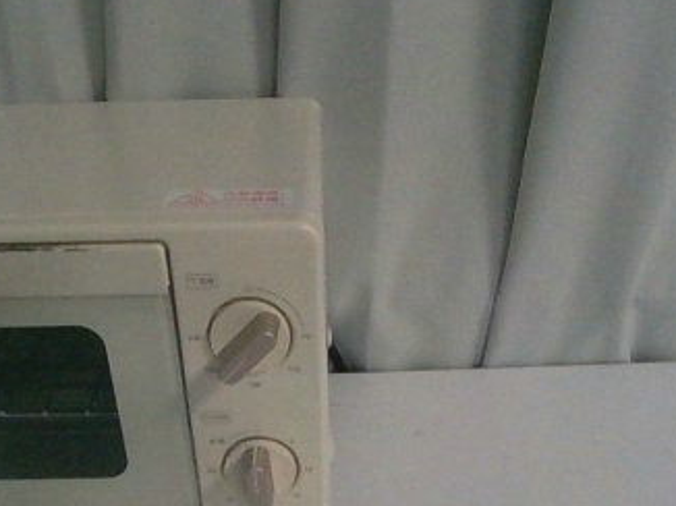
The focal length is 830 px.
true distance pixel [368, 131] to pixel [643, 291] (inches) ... 9.0
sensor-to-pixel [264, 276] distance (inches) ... 13.5
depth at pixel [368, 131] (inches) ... 20.1
